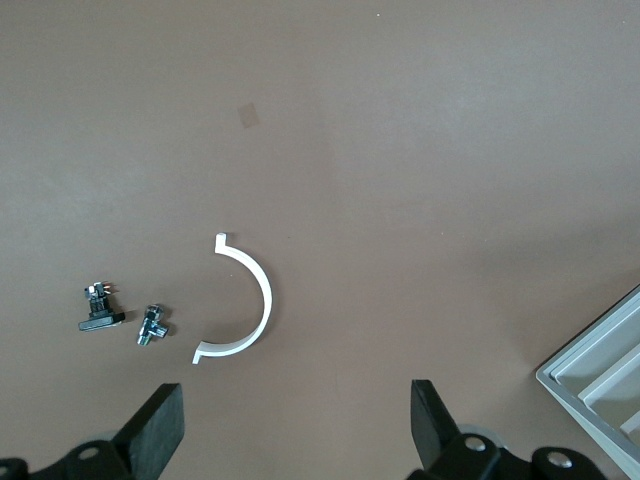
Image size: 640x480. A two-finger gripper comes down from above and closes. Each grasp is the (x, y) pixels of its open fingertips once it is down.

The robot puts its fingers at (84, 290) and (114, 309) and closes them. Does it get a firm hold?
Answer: No

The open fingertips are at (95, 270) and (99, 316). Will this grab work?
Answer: No

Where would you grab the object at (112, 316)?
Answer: [[87, 280], [122, 327]]

